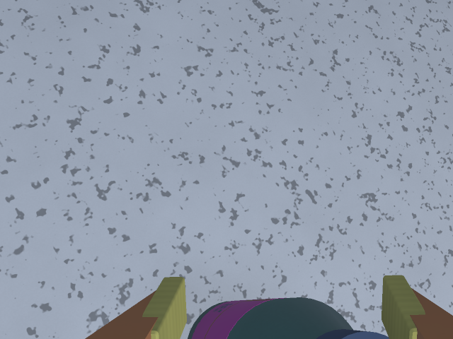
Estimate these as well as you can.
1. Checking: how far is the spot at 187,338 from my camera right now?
Around 10 inches
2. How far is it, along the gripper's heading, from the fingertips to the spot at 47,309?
Around 4 inches
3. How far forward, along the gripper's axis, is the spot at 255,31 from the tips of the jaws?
Around 8 inches
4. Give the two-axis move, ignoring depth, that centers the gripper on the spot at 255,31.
1 inch to the left and 3 inches up
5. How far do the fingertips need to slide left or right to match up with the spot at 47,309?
5 inches to the left
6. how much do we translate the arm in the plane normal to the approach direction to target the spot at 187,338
2 inches to the left and 3 inches down
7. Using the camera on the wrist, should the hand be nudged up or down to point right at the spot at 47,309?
Down
